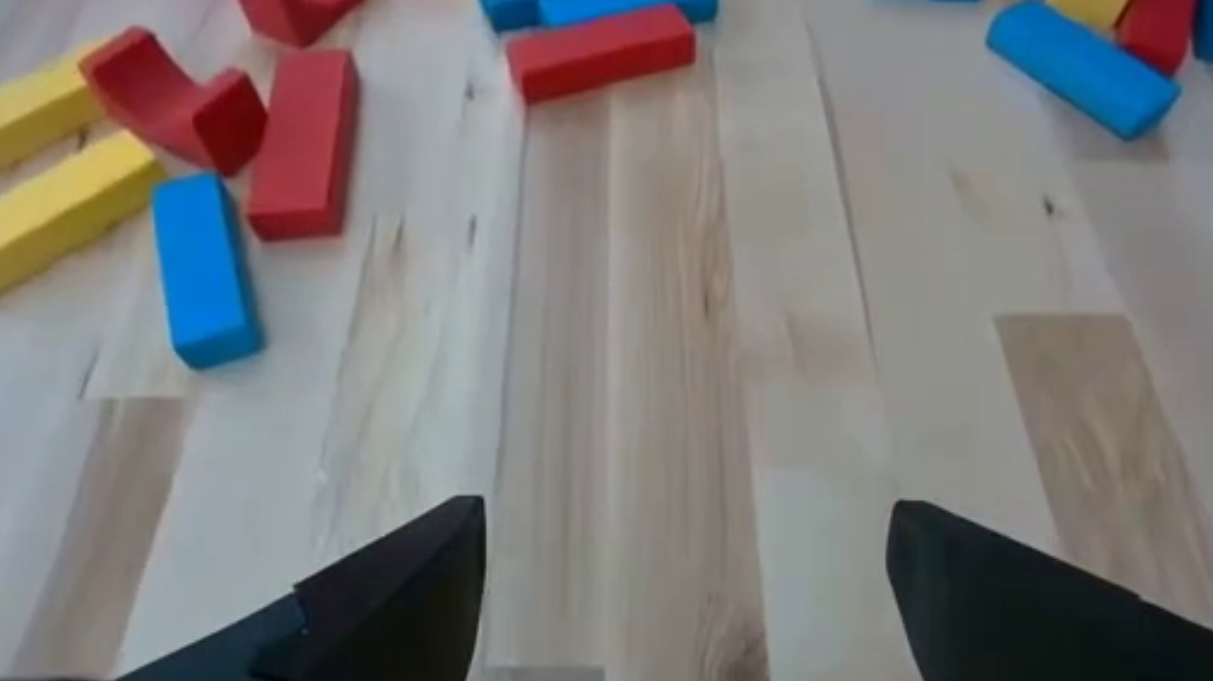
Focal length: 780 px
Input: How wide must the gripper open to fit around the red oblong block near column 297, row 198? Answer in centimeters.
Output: Around 3.1 cm.
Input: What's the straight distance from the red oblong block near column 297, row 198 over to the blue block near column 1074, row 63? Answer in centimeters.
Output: Around 30.6 cm.
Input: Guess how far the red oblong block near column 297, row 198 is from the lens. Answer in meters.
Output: Around 0.275 m.
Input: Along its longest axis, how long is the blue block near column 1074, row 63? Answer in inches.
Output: Around 3.1 in.
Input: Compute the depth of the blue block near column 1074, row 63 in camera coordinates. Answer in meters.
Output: Around 0.310 m.
